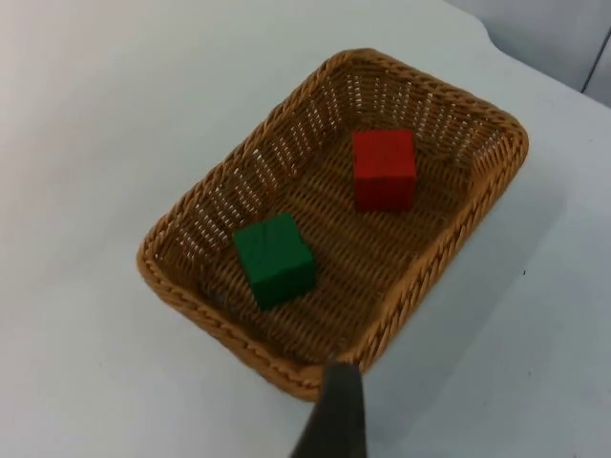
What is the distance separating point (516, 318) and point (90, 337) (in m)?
0.34

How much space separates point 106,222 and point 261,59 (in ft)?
0.80

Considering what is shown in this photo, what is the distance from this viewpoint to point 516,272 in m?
0.48

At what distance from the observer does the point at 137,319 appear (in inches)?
18.79

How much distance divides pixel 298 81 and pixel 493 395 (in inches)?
14.28

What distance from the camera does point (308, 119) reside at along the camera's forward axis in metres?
0.52

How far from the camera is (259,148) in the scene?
48.9cm

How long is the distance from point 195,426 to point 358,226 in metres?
0.21

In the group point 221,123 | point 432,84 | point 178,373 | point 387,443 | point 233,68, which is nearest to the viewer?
point 387,443

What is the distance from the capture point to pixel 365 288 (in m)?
0.47

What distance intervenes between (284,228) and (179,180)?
6.18 inches

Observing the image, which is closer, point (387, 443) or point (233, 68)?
point (387, 443)

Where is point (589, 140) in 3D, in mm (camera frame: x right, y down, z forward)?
(263, -97, 544)

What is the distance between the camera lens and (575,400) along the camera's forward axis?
42.3 centimetres

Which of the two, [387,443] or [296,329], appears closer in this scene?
[387,443]

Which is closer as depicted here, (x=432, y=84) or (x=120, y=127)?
(x=432, y=84)

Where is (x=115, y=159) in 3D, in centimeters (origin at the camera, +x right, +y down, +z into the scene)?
(-18.3, -8.3, 56.7)

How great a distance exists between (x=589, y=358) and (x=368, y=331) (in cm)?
17.6

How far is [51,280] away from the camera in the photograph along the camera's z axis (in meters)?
0.50

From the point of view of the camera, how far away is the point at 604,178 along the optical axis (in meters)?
0.52

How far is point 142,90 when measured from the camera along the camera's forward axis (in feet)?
2.02

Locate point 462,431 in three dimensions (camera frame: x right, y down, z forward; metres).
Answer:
(0.112, 0.132, 0.415)

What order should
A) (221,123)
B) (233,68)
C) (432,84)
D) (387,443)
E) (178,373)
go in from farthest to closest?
(233,68), (221,123), (432,84), (178,373), (387,443)
